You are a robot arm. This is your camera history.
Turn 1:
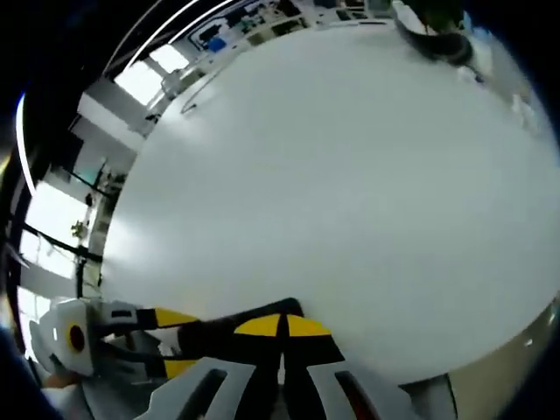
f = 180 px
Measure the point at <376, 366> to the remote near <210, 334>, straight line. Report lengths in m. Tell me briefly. The distance is about 0.148m.
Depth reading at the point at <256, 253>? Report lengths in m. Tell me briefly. That's 0.170m.
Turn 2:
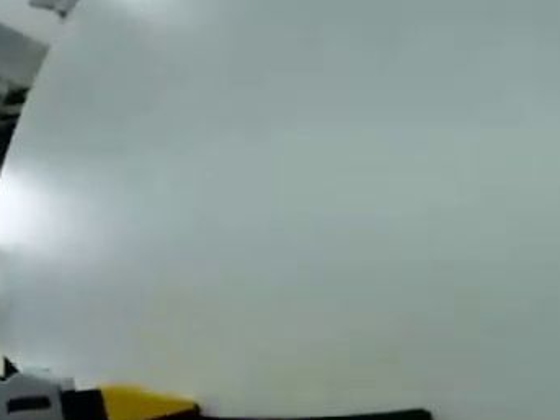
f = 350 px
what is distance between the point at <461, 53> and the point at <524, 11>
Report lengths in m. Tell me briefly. 0.053m or so.
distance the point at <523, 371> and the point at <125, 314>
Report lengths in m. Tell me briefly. Close to 0.227m.
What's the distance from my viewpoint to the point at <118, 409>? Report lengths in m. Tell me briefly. Maybe 0.131m.
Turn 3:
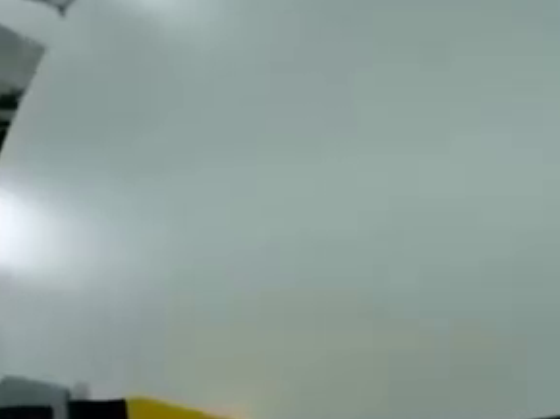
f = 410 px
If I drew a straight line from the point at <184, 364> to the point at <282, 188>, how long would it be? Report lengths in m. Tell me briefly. I get 0.095m.
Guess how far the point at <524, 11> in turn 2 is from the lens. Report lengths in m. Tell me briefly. About 0.128m from the camera.
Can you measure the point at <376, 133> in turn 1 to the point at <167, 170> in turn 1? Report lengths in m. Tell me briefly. About 0.404m.
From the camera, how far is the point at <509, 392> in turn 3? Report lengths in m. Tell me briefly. It's 0.101m away.
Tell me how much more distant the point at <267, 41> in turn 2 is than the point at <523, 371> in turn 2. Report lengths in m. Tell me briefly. About 0.118m further away.
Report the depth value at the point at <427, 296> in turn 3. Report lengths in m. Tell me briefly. 0.129m from the camera.
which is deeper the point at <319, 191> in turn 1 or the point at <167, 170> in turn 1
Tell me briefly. I'd go with the point at <167, 170> in turn 1.
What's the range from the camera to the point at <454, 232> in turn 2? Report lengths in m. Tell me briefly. 0.123m.
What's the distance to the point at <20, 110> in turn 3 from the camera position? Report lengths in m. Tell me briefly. Approximately 0.687m.
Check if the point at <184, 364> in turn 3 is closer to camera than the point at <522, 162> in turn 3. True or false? false
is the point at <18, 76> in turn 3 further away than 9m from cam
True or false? false
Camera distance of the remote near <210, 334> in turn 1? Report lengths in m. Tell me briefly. About 0.148m.
